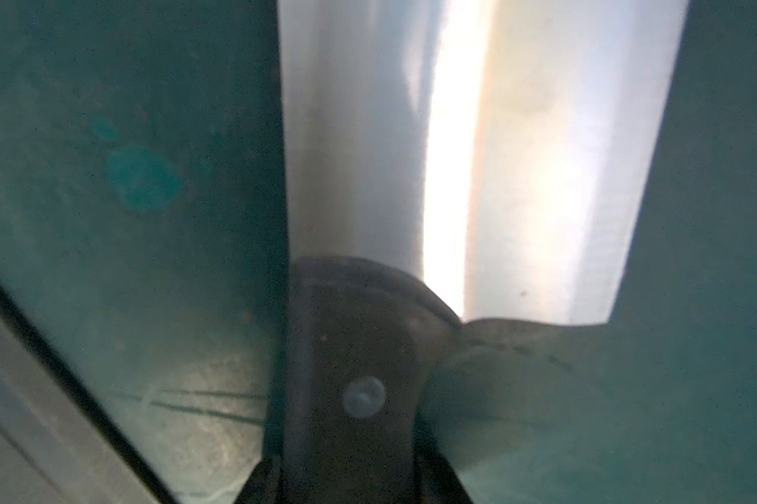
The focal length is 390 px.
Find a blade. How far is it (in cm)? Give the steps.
Location: (481, 58)
Endpoints: (284, 130), (657, 130)
Apparent size = 657 - 284 = 373 px
True size ≈ 6.3 cm
Depth = focal length · true size / apparent size = 390 · 6.3 / 373 = 6.6 cm
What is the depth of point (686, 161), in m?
0.068
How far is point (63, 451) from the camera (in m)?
0.083
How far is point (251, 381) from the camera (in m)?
0.080
